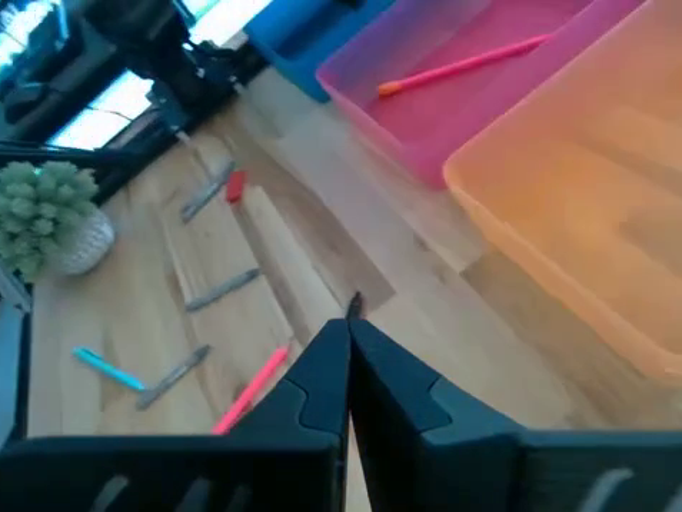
Prompt: The pink bin seen at <418, 123> stays where it is. Does the orange bin seen at <602, 183> need to be moved left or right to reach it?
Response: left

Prompt: robot gripper, avoid the pink bin seen at <418, 123>: which vertical image direction?
Response: down

Prompt: With a forward move of 300 millimetres, do the fingertips end up short of where they'd be level with the orange bin seen at <602, 183>? (yes/no)
Response: no

